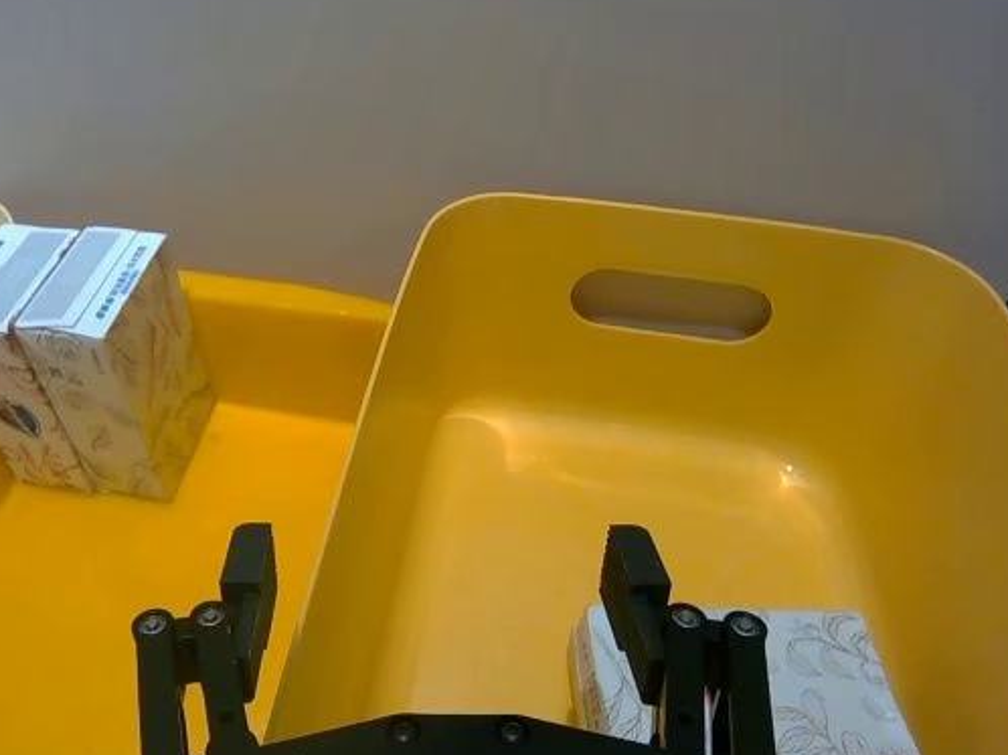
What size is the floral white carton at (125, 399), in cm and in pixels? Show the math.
True size ≈ 11.1 cm
Edges: (77, 239), (155, 497)
Size in pixels = √((155 - 77)² + (497 - 239)²) = 270 px
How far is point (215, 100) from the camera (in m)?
0.31
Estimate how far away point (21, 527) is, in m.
0.34
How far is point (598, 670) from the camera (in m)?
0.27
